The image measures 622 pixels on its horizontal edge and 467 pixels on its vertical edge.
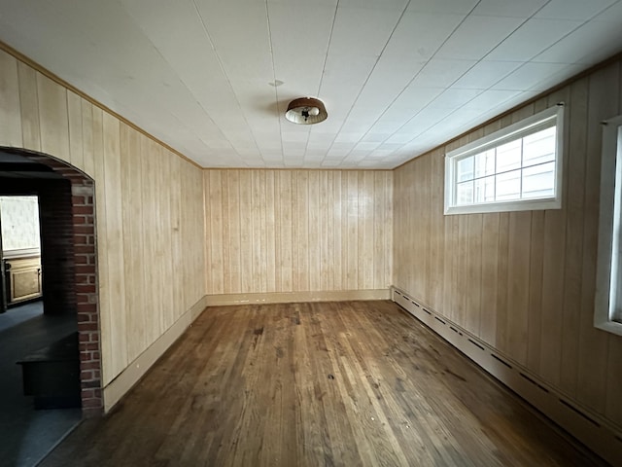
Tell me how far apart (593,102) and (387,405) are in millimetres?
2485

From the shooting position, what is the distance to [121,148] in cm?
232

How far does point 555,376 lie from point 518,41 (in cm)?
217

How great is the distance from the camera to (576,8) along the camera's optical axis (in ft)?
3.74

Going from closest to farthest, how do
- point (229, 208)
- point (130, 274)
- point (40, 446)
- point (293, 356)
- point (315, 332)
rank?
point (40, 446), point (130, 274), point (293, 356), point (315, 332), point (229, 208)

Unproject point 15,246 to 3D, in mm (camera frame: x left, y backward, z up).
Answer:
(5632, -5066, -250)

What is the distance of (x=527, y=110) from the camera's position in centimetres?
212

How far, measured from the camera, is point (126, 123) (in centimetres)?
237

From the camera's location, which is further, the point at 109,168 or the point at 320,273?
the point at 320,273

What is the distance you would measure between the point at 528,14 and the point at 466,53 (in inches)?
11.9

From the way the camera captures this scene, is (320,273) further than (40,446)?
Yes

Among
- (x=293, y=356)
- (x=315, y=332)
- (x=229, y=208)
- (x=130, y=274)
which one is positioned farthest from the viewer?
(x=229, y=208)

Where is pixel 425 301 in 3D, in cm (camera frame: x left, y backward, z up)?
(-162, -377, -96)

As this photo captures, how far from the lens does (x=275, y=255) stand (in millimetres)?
4738

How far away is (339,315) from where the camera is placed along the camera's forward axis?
4.12m

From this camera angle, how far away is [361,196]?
4840 mm

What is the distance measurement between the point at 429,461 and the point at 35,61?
323cm

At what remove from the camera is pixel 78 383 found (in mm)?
2084

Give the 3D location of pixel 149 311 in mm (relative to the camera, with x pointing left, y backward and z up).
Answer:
(1649, -2713, -797)

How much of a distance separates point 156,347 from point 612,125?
4048 millimetres

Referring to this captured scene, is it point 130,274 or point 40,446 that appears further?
point 130,274

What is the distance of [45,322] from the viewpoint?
3936 mm

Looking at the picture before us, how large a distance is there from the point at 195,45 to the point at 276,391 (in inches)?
98.9
